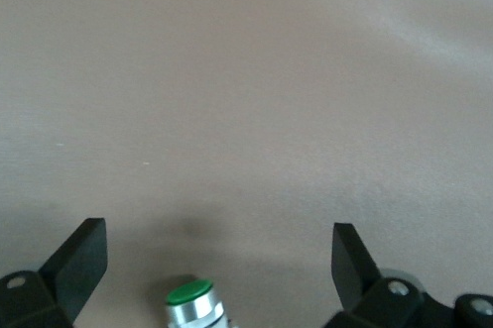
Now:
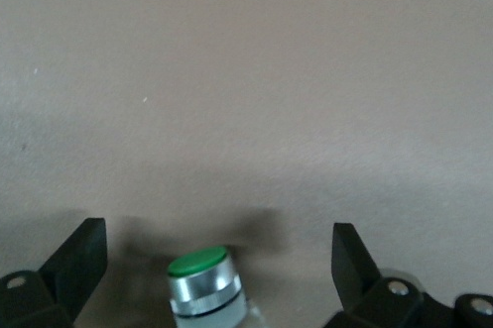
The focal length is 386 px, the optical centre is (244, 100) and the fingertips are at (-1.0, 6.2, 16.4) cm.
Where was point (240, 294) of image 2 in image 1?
[222, 318]
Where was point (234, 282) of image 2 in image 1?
[217, 308]
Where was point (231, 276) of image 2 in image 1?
[214, 304]
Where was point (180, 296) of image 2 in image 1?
[176, 320]
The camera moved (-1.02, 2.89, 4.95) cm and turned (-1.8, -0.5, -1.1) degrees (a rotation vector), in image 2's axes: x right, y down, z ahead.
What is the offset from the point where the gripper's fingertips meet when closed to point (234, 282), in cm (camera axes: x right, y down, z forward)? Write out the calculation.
In image 1: (217, 308)
Lens distortion: small
Without the rotation = (217, 308) rotated by (1.8, 0.5, 1.1) degrees = (217, 292)
Shift in x = 217 - 234 = -17 px
Pixels from centre = 217 - 244 = -27 px
Depth = (focal length * move right - pixels from centre * move ahead) / shift = (386 * (-1.02) - (-27) * 4.95) / (-17) = (-393.72 - (-133.65)) / (-17) = -260.07 / (-17) = 15.3 cm
Right of the camera = (x - centre x) * depth / focal length = (234 - 244) * 15.3 / 386 = -0.4 cm
Down from the camera = (y - centre y) * depth / focal length = (282 - 100) * 15.3 / 386 = 7.2 cm
From the fingertips = (right, down, depth) - fingertips = (-0.4, 7.2, 15.3) - (-1.0, 6.2, 16.4) = (0.6, 1.0, -1.1) cm
Would the fingertips close on that exact spot? yes
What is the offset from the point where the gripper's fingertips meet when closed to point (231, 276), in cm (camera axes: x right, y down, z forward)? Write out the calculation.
In image 1: (214, 304)
Lens distortion: small
Without the rotation = (214, 304) rotated by (1.8, 0.5, 1.1) degrees = (214, 288)
Shift in x = 214 - 231 = -17 px
Pixels from centre = 214 - 244 = -30 px
Depth = (focal length * move right - pixels from centre * move ahead) / shift = (386 * (-1.02) - (-30) * 4.95) / (-17) = (-393.72 - (-148.5)) / (-17) = -245.22 / (-17) = 14.4 cm
Right of the camera = (x - centre x) * depth / focal length = (231 - 244) * 14.4 / 386 = -0.5 cm
Down from the camera = (y - centre y) * depth / focal length = (276 - 100) * 14.4 / 386 = 6.6 cm
From the fingertips = (right, down, depth) - fingertips = (-0.5, 6.6, 14.4) - (-1.0, 6.2, 16.4) = (0.5, 0.4, -2.0) cm
Would the fingertips close on that exact spot? yes
